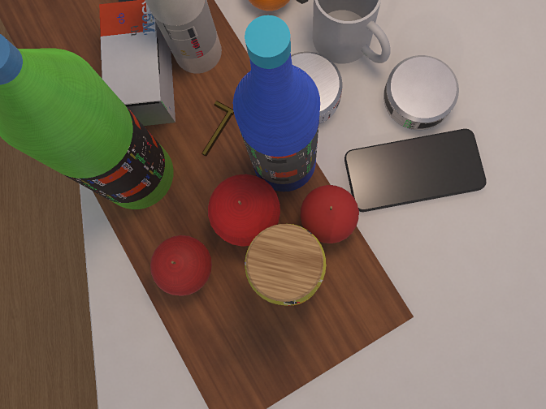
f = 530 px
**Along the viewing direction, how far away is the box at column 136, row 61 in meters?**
0.600

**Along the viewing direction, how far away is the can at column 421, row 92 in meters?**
0.614

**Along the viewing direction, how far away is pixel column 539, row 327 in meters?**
0.590

